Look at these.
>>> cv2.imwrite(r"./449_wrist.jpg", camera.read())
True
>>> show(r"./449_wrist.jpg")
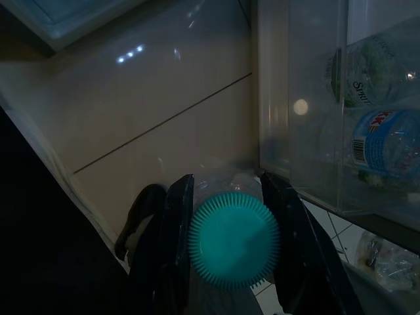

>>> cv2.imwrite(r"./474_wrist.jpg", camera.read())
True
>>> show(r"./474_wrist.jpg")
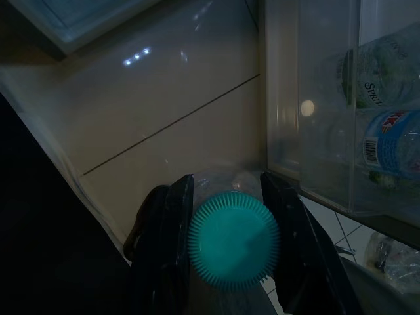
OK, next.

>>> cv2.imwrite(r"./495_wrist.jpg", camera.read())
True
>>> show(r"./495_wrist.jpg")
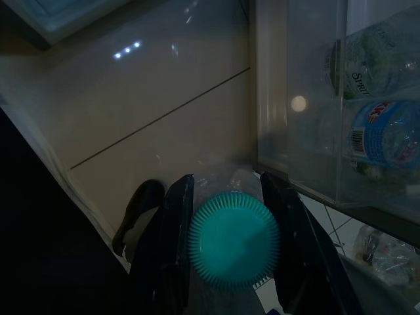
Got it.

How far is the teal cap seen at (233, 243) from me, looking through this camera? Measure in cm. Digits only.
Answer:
7.9
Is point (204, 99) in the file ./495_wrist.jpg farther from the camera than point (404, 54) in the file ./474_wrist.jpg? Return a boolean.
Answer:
True
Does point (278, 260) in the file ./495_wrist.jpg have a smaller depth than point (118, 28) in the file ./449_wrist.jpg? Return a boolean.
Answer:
True
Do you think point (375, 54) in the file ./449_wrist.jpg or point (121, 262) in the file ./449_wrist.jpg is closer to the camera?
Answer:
point (375, 54) in the file ./449_wrist.jpg
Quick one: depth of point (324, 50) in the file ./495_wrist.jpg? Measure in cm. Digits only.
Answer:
30.8
